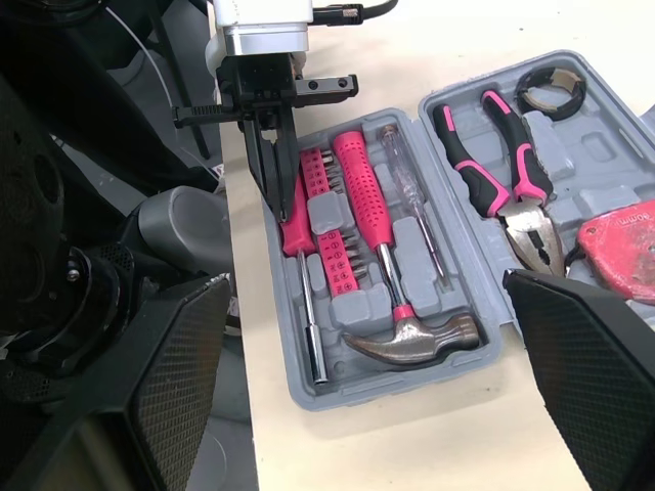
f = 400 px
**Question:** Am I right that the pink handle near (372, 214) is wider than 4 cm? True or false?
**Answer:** false

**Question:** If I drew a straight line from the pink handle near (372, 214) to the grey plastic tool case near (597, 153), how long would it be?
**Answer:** 14.9 cm

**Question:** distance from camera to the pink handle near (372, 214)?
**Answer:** 26.5 cm

